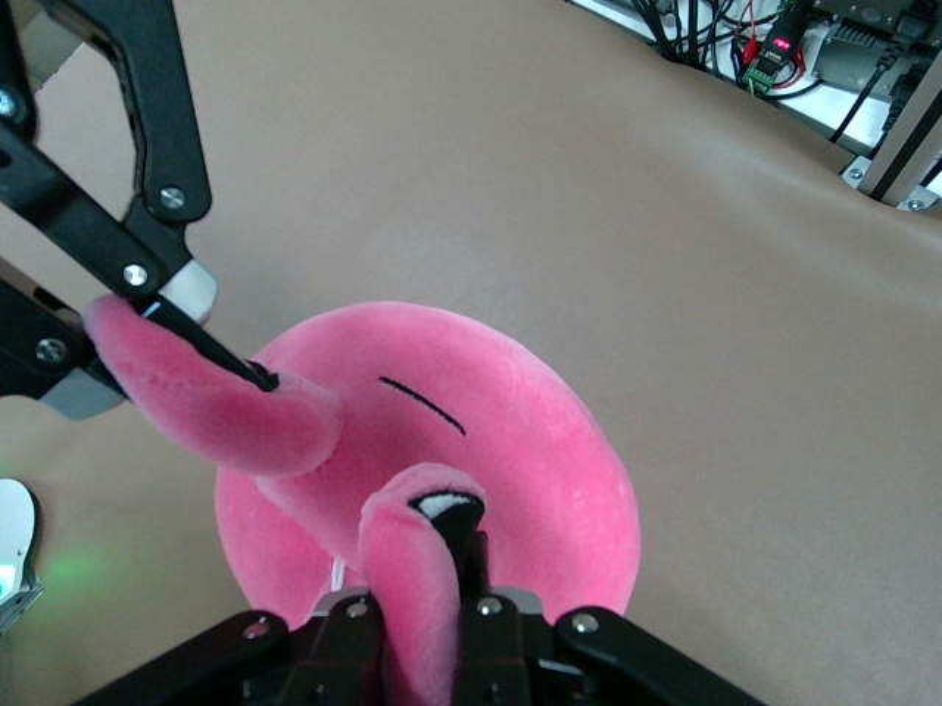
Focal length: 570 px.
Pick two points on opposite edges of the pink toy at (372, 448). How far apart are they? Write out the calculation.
Real size ≈ 13.3 cm
Opposite edges: (223, 540), (529, 353)
Apparent size = sqrt((529 - 223)^2 + (540 - 353)^2) = 359 px
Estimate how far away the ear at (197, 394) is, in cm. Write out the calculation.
Real size ≈ 6.4 cm
Opposite edges: (98, 351), (330, 452)
Apparent size = sqrt((330 - 98)^2 + (452 - 351)^2) = 253 px
Distance from the camera = focal length * real size / apparent size = 570 * 6.4 / 253 = 14.4 cm
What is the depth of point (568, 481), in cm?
17.6
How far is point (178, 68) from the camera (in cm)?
12.6
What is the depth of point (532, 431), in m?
0.18
